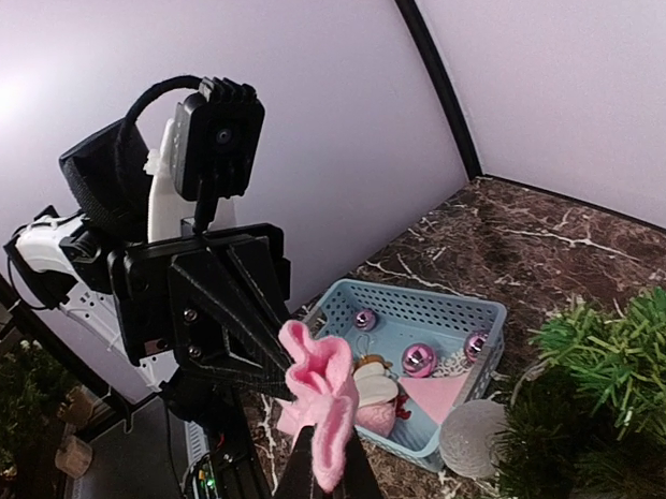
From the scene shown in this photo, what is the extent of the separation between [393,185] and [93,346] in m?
0.742

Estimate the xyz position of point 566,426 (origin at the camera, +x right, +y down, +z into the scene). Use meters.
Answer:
(0.109, 0.082, 0.133)

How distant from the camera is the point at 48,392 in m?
0.605

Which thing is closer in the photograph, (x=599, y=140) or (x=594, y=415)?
(x=594, y=415)

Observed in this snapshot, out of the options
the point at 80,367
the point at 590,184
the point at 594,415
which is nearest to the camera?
the point at 594,415

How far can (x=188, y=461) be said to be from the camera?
523mm

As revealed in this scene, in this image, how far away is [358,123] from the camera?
0.725 m

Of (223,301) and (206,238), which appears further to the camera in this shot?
(206,238)

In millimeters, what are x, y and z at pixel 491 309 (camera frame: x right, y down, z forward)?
(194, 73, 419)

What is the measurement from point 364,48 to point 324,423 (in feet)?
2.465

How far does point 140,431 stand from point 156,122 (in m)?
0.619

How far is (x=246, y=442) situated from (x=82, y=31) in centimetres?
74.7

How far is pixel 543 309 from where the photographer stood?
1.515 feet

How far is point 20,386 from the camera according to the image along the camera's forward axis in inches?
20.30

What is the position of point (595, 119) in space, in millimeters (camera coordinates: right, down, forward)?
(436, -216, 477)

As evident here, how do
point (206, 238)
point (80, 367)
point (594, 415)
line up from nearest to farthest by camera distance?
point (594, 415)
point (206, 238)
point (80, 367)

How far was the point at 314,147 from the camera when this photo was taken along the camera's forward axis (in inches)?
27.74

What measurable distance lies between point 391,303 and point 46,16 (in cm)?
77.8

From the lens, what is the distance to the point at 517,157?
2.350 feet

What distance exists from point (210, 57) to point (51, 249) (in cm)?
43.8

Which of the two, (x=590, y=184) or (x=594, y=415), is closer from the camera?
(x=594, y=415)

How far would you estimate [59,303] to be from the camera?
40.8 centimetres

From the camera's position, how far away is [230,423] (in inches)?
21.88
